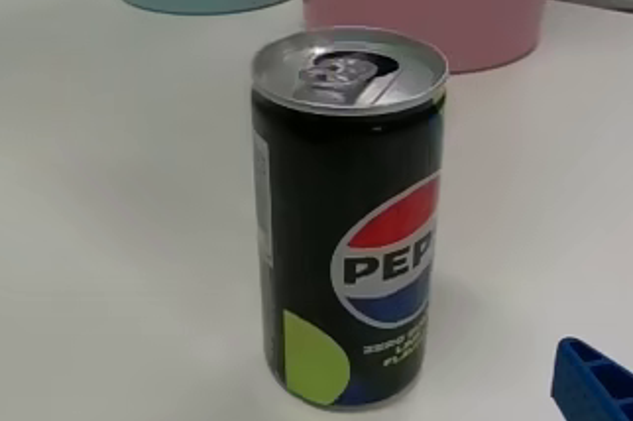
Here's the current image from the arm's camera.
The overall length of the can works out to 0.112 m.
A grasp on the can requires a jaw opening of about 0.048 m.
The estimated depth of the can from the camera is 0.187 m.
